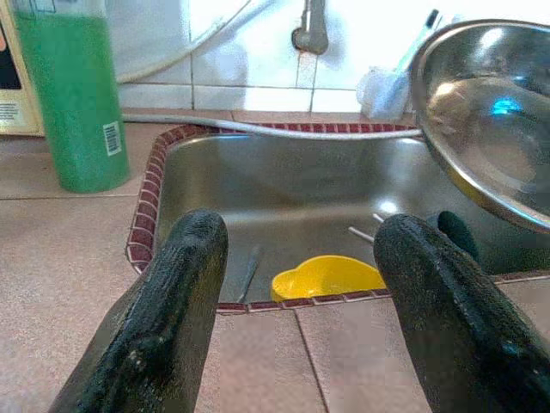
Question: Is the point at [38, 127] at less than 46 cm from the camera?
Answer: Yes.

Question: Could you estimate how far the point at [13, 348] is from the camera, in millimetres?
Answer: 167 mm or so.

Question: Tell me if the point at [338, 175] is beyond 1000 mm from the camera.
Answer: No.

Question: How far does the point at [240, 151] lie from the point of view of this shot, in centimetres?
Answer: Roughly 48.7 cm from the viewpoint.

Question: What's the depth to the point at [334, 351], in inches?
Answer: Somewhere near 7.1 in.

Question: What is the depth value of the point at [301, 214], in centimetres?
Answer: Around 55.8 cm.

